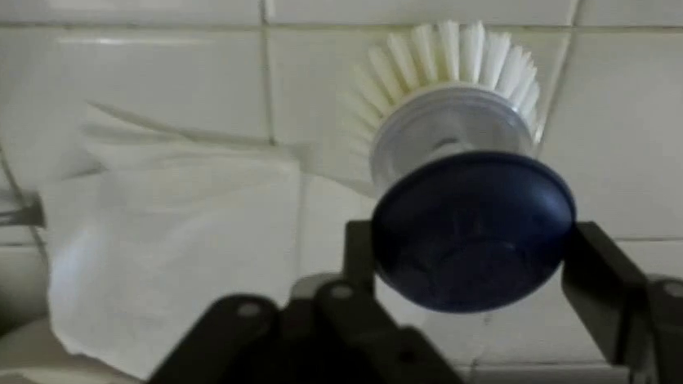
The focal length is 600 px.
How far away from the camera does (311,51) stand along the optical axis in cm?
22.0

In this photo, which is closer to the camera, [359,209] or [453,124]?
[453,124]

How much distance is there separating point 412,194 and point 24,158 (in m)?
0.18

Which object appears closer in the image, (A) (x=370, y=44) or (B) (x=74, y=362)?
(A) (x=370, y=44)

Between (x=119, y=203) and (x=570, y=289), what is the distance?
0.17m

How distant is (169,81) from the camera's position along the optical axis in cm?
22.8

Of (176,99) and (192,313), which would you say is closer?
(176,99)

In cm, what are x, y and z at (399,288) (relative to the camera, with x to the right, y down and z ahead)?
(1.6, 2.6, 16.1)

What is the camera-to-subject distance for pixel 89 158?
9.88 inches

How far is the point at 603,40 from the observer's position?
0.22 meters

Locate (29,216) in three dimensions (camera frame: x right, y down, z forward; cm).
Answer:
(-13.4, 1.0, 26.3)

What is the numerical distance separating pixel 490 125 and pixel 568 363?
255 mm

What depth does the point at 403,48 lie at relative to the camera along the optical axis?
0.20 m

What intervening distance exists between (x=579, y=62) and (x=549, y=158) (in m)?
0.05

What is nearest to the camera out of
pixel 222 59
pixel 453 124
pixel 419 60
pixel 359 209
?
pixel 453 124

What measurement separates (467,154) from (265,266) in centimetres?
14.5

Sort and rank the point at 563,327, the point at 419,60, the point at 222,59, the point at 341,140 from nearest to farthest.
the point at 419,60
the point at 222,59
the point at 341,140
the point at 563,327

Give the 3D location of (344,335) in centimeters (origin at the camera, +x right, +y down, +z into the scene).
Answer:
(0.1, 2.6, 10.7)

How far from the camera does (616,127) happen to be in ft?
0.81

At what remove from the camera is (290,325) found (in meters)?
0.12

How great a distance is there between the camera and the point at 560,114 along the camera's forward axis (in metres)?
0.24

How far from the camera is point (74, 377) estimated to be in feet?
1.08

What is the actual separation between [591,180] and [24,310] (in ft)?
0.95
